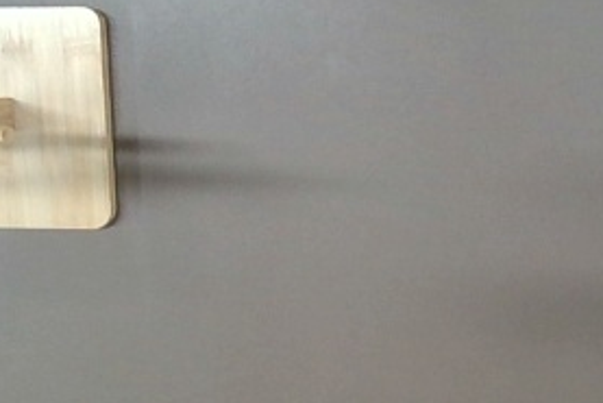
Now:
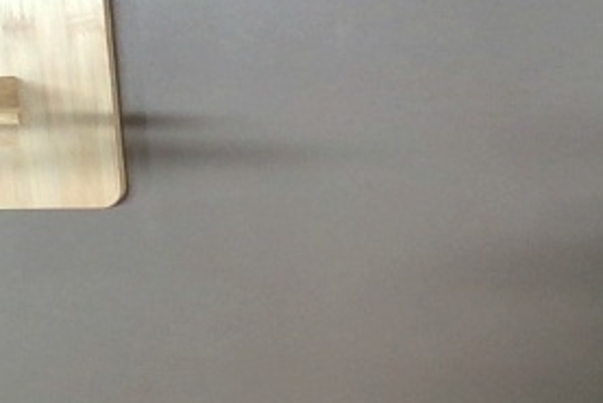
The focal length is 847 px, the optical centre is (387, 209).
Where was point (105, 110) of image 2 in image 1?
[98, 132]
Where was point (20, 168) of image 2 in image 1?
[13, 188]
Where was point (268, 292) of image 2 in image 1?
[254, 319]
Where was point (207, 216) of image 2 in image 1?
[196, 241]
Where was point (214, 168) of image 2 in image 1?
[204, 194]
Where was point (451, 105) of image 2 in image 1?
[440, 137]
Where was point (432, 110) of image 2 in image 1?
[421, 141]
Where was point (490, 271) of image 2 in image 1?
[477, 304]
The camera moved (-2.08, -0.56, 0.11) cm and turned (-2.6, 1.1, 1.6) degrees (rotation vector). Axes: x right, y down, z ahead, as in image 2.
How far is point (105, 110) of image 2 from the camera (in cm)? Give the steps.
Match in image 1: (98, 132)
Lens distortion: small
With the camera's turn undone = (98, 132) rotated by (2.6, -1.1, -1.6) degrees = (76, 101)
Disparity in x = 76 - 105 = -29 px
Pixels from centre = 76 - 387 = -311 px
Depth = (focal length * move right - pixels from centre * move ahead) / disparity = (847 * (-2.08) - (-311) * 0.11) / (-29) = (-1761.76 - (-34.21)) / (-29) = -1727.55 / (-29) = 59.6 cm
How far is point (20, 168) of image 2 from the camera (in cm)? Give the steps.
Match in image 1: (13, 188)
Lens distortion: small
With the camera's turn undone = (13, 188) rotated by (2.6, -1.1, -1.6) degrees = (-8, 160)
Disparity in x = -8 - 20 = -28 px
Pixels from centre = -8 - 387 = -395 px
Depth = (focal length * move right - pixels from centre * move ahead) / disparity = (847 * (-2.08) - (-395) * 0.11) / (-28) = (-1761.76 - (-43.45)) / (-28) = -1718.31 / (-28) = 61.4 cm
